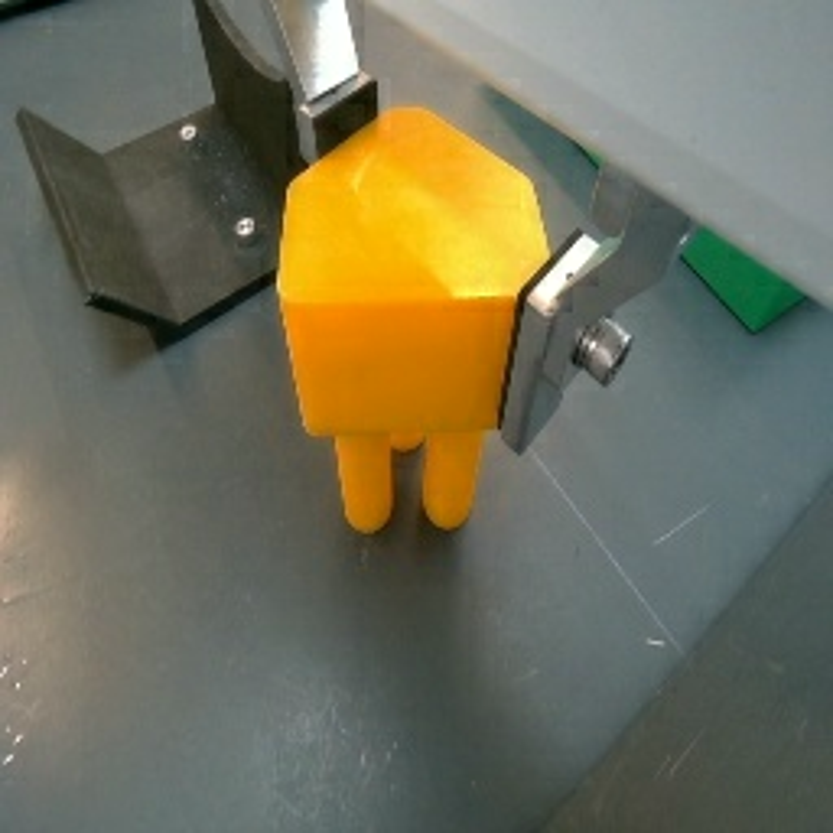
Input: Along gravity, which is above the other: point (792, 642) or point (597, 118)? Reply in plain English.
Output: Of point (792, 642) and point (597, 118), point (597, 118) is higher.
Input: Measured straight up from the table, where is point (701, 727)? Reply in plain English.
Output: Relative to the table, the height of point (701, 727) is 2.1 centimeters.
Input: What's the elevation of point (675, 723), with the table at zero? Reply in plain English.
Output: Measured up from the table, point (675, 723) is at 1.6 centimeters.
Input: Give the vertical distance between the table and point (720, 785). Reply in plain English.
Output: Measured up from the table, point (720, 785) is at 3.1 centimeters.
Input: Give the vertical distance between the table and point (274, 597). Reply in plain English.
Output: Point (274, 597) is 0.0 centimeters above the table.
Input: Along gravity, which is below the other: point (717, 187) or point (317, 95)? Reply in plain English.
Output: Of point (717, 187) and point (317, 95), point (317, 95) is lower.
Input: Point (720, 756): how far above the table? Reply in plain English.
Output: Measured up from the table, point (720, 756) is at 2.7 centimeters.
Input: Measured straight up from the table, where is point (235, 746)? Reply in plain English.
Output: Point (235, 746) is 0.0 centimeters above the table.
